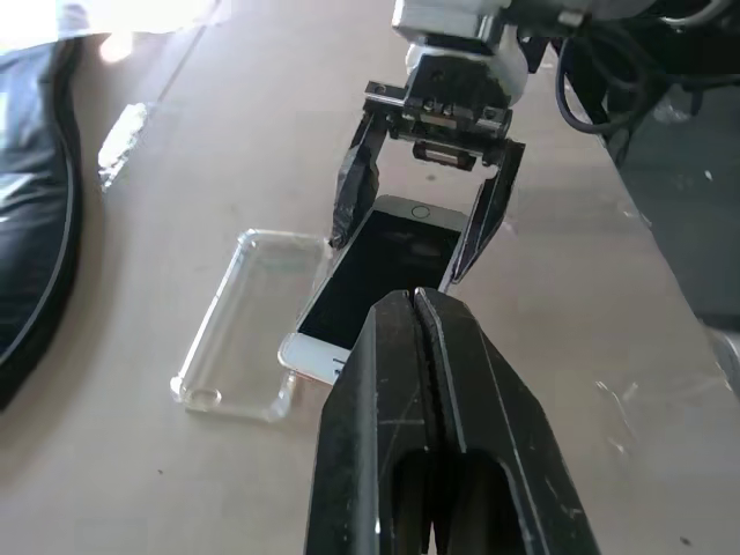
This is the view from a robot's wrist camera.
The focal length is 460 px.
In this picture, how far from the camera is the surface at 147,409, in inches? 9.3 in, roughly.
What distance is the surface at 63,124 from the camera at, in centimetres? It's roughly 37.3 cm from the lens.
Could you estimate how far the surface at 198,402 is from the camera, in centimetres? It's 23.9 cm away.
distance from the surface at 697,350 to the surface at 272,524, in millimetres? Straight line: 235 mm.
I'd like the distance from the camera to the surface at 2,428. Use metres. The camera is 0.233 m from the surface at 2,428.
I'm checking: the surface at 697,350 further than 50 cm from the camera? no
